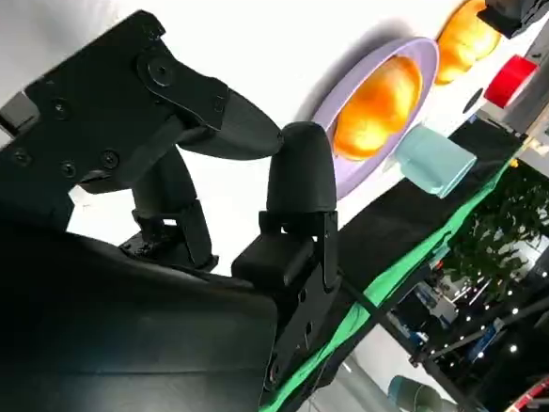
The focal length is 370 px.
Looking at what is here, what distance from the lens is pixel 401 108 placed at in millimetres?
307

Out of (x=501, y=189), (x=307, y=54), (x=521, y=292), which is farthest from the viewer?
(x=521, y=292)

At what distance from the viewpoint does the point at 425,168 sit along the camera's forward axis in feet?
1.705

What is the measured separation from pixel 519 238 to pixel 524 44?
4.102m

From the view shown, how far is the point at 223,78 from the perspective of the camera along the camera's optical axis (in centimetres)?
21.1

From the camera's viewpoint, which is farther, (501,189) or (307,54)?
(501,189)

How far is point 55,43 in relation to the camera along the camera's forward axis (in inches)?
5.54

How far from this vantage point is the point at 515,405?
186.53 inches

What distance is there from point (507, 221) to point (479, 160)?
356.7 centimetres

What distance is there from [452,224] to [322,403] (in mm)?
1111

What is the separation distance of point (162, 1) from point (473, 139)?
1.142 m

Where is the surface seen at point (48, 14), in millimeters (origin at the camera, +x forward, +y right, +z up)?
(133, -80, 68)

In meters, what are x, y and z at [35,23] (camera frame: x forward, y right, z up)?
(0.132, -0.084, 0.064)

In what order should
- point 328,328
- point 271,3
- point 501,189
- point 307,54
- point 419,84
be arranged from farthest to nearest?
point 501,189, point 328,328, point 419,84, point 307,54, point 271,3

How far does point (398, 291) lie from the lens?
1392mm

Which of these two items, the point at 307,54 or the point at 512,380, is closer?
the point at 307,54

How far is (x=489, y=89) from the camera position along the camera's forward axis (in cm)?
72.0

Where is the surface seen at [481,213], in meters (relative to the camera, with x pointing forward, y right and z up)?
(4.112, 2.364, -0.081)

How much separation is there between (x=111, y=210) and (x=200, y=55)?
108mm

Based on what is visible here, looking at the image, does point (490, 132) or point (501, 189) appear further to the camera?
point (501, 189)

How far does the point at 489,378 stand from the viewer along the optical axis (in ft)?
16.528

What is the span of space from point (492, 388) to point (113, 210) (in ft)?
20.646

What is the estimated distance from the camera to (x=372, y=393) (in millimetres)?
1580
